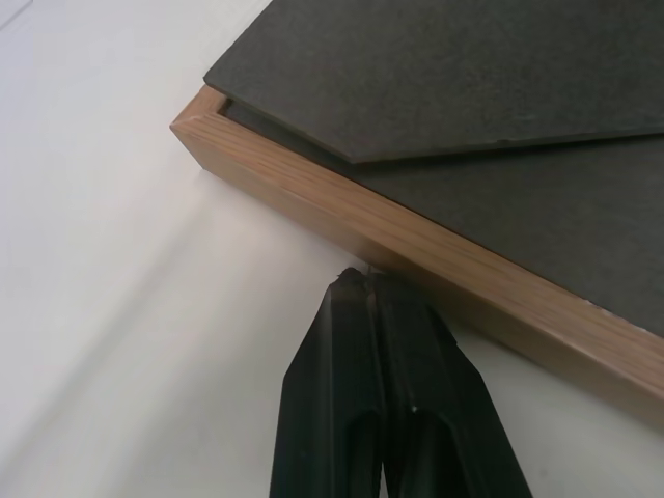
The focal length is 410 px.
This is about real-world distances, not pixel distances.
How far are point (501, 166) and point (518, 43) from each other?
30mm

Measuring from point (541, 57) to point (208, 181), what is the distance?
0.09 m

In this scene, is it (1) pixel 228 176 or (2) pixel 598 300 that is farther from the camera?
(1) pixel 228 176

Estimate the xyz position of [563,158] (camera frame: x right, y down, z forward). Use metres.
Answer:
(0.045, -0.018, 0.079)

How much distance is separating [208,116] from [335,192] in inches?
1.49

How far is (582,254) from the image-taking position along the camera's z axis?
0.07 metres

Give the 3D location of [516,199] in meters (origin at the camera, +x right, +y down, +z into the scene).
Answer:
(0.035, -0.010, 0.078)

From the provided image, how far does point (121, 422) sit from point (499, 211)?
0.10 metres

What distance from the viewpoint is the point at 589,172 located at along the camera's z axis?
3.07 inches

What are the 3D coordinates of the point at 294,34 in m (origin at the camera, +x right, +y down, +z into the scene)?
(-0.009, -0.051, 0.096)

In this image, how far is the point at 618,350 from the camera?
68mm

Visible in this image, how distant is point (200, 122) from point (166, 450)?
0.08m

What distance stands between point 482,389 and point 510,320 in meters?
0.02

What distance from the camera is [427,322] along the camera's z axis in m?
0.07

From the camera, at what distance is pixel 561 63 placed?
84mm

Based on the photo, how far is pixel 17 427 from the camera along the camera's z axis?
0.11 metres

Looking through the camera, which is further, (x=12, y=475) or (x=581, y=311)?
(x=12, y=475)

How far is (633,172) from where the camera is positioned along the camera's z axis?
77 millimetres

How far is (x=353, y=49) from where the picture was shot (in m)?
0.09

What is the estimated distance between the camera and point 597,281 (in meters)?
0.07

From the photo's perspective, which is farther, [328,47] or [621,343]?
[328,47]
